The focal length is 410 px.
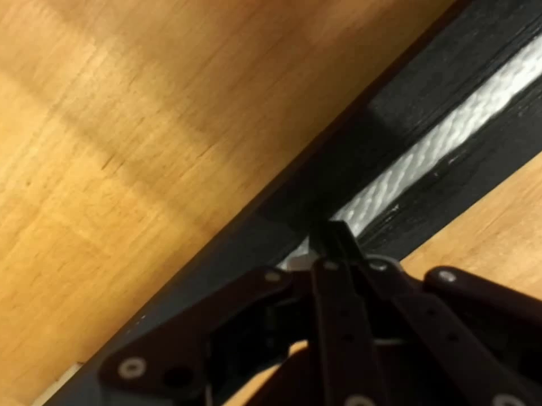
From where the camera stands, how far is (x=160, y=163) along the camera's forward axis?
227mm

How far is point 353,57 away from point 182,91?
0.087 meters

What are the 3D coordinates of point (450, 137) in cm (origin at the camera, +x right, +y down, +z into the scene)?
(7.1, -2.6, 16.7)

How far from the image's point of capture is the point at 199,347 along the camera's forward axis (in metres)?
0.091

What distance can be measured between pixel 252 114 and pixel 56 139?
106 millimetres

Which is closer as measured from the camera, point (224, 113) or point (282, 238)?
point (282, 238)

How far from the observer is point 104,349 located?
21.8 cm

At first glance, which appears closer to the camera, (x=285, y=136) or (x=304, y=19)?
(x=304, y=19)

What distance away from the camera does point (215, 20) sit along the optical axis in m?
0.196

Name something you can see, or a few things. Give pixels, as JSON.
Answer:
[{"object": "rope", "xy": [458, 126]}]

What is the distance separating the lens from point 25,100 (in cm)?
20.8

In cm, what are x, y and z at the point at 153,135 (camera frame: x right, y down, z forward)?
(-6.3, -3.6, 21.9)

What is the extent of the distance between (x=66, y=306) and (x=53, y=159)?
0.338 ft

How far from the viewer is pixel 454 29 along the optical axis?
0.151 meters

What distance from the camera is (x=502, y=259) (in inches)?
10.40

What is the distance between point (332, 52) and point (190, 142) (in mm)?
86

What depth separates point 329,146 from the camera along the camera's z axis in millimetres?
168

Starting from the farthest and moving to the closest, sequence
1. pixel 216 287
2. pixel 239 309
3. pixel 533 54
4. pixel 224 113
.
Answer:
pixel 224 113 → pixel 216 287 → pixel 533 54 → pixel 239 309
